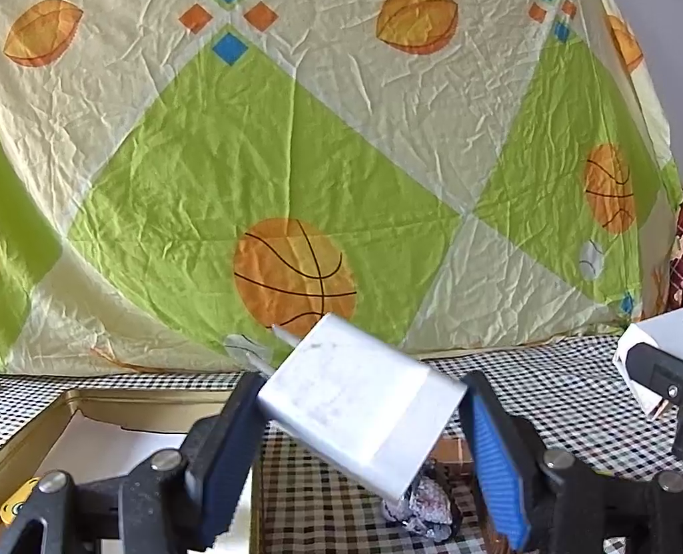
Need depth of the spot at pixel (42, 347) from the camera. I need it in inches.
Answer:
17.9
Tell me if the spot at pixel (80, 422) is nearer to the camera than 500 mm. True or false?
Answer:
True
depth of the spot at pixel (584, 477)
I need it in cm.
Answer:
6.1
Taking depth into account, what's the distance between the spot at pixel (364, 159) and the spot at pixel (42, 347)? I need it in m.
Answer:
0.516
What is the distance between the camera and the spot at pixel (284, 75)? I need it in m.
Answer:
0.474
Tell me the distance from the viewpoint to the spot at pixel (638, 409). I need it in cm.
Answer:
34.1
